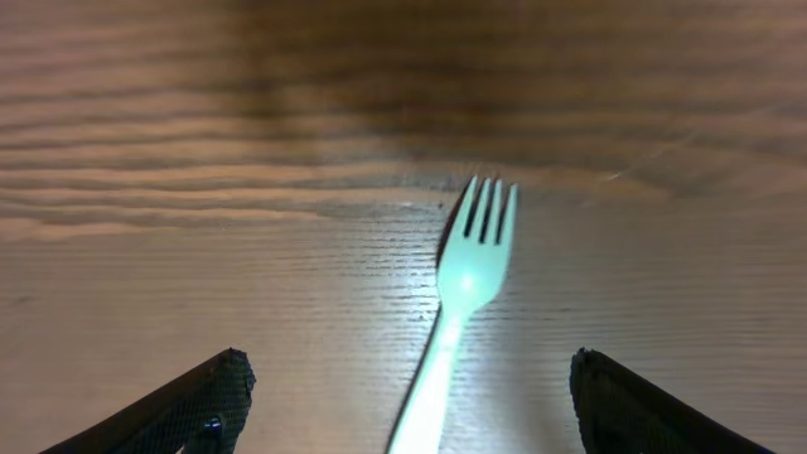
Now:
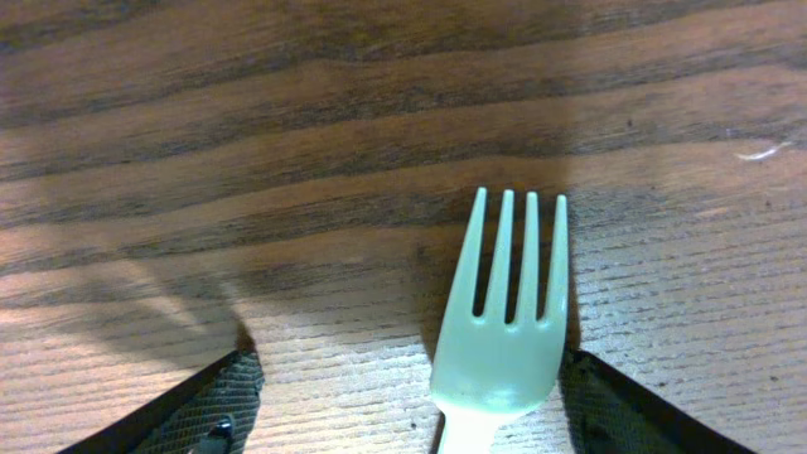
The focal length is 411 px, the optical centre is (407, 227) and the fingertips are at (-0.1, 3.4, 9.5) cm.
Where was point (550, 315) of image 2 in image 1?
[503, 242]
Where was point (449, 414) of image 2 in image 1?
[444, 302]
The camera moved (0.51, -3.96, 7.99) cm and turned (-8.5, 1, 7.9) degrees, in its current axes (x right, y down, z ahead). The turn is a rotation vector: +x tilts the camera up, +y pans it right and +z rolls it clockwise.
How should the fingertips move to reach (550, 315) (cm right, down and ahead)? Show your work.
Match in image 1: (503, 242)
Lens distortion: small
With the camera's turn undone = (503, 242) rotated by (8.5, -1, -7.9) degrees = (493, 168)
Parallax in y = 168 - 315 = -147 px
Pixels from centre = 168 - 227 = -59 px
Depth = (focal length × move down - pixels from centre × move ahead) / parallax = (411 × (-3.96) - (-59) × 7.99) / (-147) = (-1627.56 - (-471.41)) / (-147) = -1156.15 / (-147) = 7.9 cm
Right of the camera = (x - centre x) × depth / focal length = (550 - 407) × 7.9 / 411 = 2.7 cm
Down from the camera = (y - centre y) × depth / focal length = (315 - 227) × 7.9 / 411 = 1.7 cm
Offset = (right, down, depth) - fingertips = (2.7, 1.7, 7.9) - (-0.1, 3.4, 9.5) = (2.8, -1.7, -1.6) cm
Is that point where the fingertips would close? no
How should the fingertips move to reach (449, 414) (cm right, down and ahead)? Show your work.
Match in image 1: (444, 302)
Lens distortion: small
With the camera's turn undone = (444, 302) rotated by (8.5, -1, -7.9) degrees = (442, 235)
Parallax in y = 235 - 414 = -179 px
Pixels from centre = 235 - 227 = 8 px
Depth = (focal length × move down - pixels from centre × move ahead) / parallax = (411 × (-3.96) - 8 × 7.99) / (-179) = (-1627.56 - 63.92) / (-179) = -1691.48 / (-179) = 9.4 cm
Right of the camera = (x - centre x) × depth / focal length = (449 - 407) × 9.4 / 411 = 1.0 cm
Down from the camera = (y - centre y) × depth / focal length = (414 - 227) × 9.4 / 411 = 4.3 cm
Offset = (right, down, depth) - fingertips = (1.0, 4.3, 9.4) - (-0.1, 3.4, 9.5) = (1.1, 0.9, -0.1) cm
Is that point where the fingertips would close? yes
